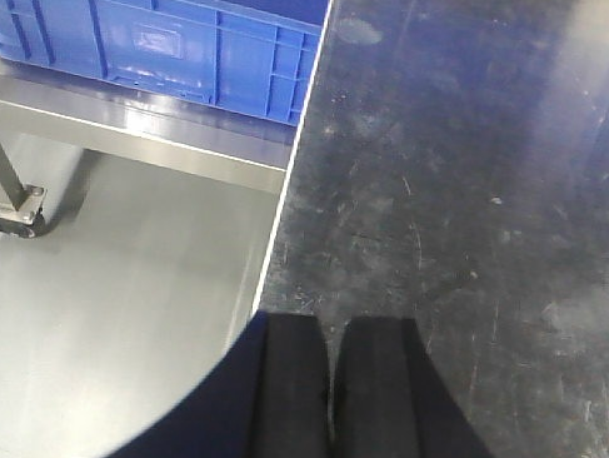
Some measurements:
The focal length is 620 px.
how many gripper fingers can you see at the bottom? there are two gripper fingers.
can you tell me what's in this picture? a gripper's dark fingers are over a scuffed black surface, with a blue plastic crate sitting on a metal ledge behind it and a grey floor below.
Determine the distance from point (108, 139) to the blue crate at (145, 25). 0.150m
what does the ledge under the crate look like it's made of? shiny metal, maybe stainless steel
